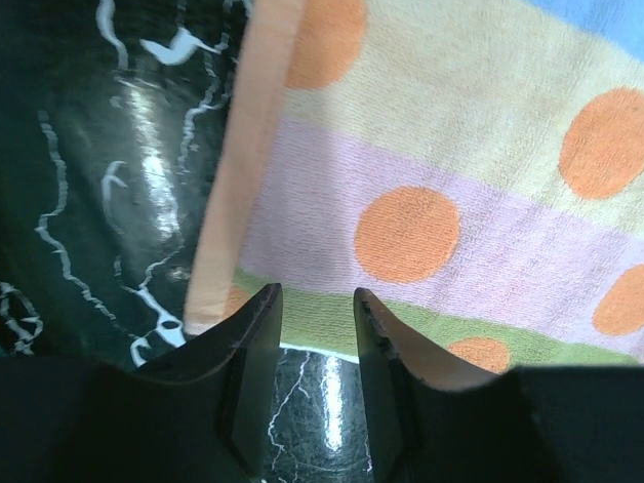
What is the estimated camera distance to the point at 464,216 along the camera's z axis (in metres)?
0.17

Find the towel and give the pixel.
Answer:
[444,170]

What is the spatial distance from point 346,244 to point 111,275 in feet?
0.30

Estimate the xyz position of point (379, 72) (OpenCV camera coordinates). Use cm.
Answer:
(1.9, -5.7, 13.5)

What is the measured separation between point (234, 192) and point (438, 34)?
3.46 inches

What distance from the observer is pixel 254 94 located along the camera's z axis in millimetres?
131

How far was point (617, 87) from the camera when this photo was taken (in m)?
0.15

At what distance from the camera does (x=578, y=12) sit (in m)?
0.14

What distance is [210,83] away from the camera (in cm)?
13.1

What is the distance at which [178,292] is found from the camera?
0.535ft

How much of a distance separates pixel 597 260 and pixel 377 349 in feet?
0.48

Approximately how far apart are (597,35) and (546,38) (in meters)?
0.02

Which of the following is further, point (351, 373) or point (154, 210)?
point (351, 373)

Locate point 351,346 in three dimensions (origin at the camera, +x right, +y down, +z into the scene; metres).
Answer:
(0.014, 0.050, 0.190)

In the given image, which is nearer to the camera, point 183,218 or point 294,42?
point 294,42

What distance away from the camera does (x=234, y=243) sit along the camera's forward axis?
0.15m

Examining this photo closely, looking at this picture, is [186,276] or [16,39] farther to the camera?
[186,276]

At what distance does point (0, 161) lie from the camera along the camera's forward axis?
13.1 cm
